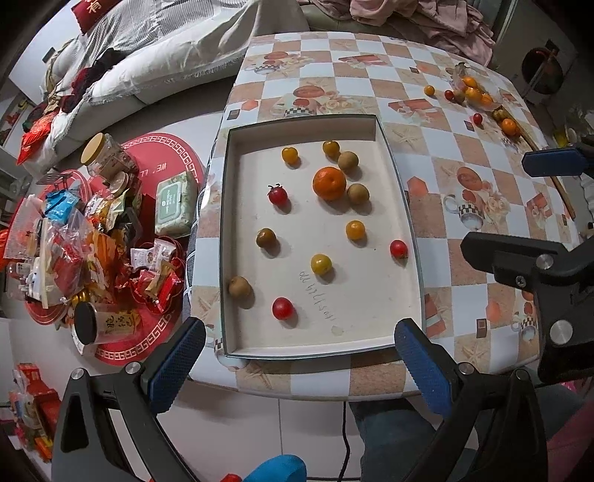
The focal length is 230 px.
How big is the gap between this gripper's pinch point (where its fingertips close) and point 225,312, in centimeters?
12.8

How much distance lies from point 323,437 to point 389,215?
2.792 feet

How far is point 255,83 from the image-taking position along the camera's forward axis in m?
0.343

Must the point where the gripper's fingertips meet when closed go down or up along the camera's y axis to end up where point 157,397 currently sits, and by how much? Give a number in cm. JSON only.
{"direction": "down", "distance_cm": 1.8}

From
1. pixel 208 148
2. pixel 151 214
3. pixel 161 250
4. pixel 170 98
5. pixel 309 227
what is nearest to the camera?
pixel 309 227

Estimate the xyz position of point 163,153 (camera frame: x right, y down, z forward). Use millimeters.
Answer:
(-422, -310, 571)

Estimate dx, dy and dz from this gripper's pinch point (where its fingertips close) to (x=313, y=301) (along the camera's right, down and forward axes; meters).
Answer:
(0.015, 0.018, 0.115)

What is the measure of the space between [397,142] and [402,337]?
0.294m

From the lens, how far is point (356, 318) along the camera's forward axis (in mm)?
238

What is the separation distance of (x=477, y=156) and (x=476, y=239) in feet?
1.110

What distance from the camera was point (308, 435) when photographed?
0.672 metres

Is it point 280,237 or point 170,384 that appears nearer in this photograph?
point 170,384

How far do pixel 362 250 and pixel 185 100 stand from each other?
1504 millimetres

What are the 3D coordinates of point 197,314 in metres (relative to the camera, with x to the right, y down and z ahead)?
(-0.127, 0.076, 0.259)

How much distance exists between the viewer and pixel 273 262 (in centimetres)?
25.9

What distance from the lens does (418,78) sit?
12.60 inches

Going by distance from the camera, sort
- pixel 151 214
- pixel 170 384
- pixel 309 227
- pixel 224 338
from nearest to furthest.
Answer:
pixel 170 384, pixel 224 338, pixel 309 227, pixel 151 214

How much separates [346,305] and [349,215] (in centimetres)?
10.5

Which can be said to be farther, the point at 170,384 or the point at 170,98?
the point at 170,98

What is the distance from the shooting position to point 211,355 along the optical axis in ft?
0.800

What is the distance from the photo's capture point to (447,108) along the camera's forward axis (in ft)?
0.976

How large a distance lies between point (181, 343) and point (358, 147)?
0.306 metres

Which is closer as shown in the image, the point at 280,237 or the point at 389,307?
the point at 389,307

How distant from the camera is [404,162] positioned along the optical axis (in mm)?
279

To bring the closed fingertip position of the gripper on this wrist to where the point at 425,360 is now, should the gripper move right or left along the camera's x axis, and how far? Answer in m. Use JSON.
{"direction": "right", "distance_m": 0.051}

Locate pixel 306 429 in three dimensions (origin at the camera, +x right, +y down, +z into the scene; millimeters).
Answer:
(26, 669, 680)

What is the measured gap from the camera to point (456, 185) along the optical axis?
26.5 cm
